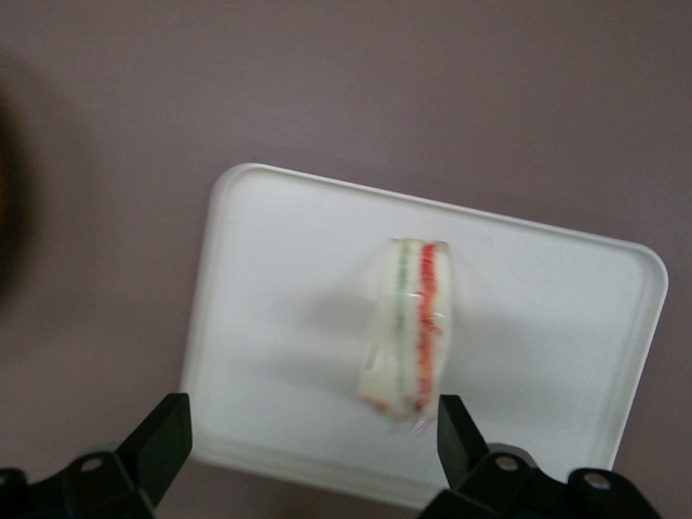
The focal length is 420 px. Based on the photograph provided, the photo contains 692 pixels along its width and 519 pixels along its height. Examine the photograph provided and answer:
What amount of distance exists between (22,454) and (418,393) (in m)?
0.376

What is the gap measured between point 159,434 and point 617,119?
385 millimetres

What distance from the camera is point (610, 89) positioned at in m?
0.335

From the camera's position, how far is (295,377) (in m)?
0.369

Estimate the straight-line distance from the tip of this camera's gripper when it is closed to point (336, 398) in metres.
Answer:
0.216

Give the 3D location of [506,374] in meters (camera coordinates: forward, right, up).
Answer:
(0.361, 0.136, -0.095)

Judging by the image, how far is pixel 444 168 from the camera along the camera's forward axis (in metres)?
0.348

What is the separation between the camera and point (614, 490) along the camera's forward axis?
91 mm

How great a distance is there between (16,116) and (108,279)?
0.519 ft

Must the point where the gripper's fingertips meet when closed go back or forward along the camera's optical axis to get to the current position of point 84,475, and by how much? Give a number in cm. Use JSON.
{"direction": "back", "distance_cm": 6.4}

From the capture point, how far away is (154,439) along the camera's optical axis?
0.392 feet

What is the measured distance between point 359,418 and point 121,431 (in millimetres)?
222

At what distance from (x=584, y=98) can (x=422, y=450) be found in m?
0.326

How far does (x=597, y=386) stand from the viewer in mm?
359

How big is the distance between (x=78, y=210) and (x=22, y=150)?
0.069m

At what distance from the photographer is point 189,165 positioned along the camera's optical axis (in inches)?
14.08

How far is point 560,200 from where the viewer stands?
1.133 feet

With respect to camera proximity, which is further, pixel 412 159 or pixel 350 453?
pixel 350 453

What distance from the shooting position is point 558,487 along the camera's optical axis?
102mm

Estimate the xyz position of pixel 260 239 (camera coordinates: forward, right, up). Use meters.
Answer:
(0.358, -0.076, 0.022)

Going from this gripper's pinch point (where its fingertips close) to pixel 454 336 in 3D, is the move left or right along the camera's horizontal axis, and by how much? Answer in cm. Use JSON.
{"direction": "right", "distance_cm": 10.3}

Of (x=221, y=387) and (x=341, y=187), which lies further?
(x=221, y=387)

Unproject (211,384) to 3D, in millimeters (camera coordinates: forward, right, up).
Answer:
(374, -123, -107)

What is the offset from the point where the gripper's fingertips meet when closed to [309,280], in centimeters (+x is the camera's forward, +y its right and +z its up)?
(19.6, -2.1, 3.9)
